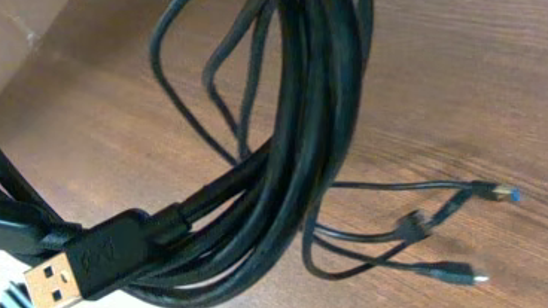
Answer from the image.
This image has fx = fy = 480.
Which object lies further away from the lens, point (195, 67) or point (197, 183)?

Point (195, 67).

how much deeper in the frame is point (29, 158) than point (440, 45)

9.9 inches.

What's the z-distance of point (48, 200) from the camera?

27.3 inches.

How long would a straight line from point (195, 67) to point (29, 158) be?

12.5 inches.

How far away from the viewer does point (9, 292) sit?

24.0 inches.

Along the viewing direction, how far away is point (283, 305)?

18.0 inches.

